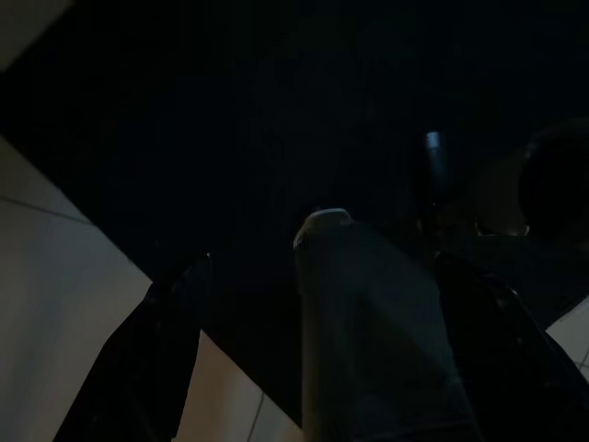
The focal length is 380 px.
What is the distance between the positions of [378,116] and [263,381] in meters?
0.472

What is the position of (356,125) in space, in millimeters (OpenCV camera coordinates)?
(87, -141, 568)

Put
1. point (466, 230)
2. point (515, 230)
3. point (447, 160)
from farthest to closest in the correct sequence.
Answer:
point (447, 160) → point (466, 230) → point (515, 230)

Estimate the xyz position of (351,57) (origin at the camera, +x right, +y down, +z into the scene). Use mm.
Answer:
(77, -238, 553)

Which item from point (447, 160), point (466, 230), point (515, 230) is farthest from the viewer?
point (447, 160)

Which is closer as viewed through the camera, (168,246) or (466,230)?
(466,230)

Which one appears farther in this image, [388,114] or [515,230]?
[388,114]

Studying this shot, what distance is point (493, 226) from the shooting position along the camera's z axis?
34.0 cm

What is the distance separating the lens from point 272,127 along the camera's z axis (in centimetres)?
56.5

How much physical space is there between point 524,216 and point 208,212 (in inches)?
17.00

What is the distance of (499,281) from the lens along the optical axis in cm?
8.8

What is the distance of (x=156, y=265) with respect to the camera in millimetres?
593

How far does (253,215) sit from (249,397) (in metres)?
0.310

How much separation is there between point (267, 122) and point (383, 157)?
0.611 feet

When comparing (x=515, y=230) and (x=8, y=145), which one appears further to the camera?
(x=8, y=145)

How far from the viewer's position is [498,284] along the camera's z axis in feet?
0.285

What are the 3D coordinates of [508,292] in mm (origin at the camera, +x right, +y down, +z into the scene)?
(47, 17, 83)

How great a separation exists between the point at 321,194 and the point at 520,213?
325mm

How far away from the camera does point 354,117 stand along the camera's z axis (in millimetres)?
566

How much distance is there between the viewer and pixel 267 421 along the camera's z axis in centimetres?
63.9

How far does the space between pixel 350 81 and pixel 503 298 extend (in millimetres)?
526

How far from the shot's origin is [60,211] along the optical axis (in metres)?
0.574

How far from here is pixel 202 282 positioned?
4.09 inches
